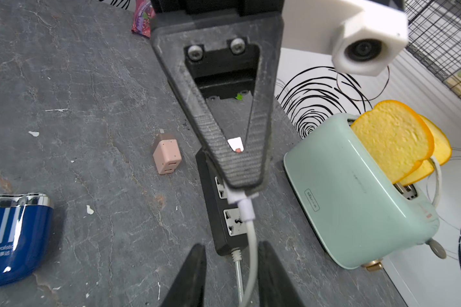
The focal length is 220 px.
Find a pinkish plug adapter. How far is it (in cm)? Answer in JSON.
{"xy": [167, 155], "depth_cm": 30.5}
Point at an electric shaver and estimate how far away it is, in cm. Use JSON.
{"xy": [4, 237], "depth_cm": 18.1}
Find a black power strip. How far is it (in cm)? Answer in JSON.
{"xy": [225, 214], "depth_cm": 31.0}
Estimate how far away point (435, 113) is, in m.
0.43
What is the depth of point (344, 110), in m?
0.56
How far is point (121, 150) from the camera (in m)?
0.32
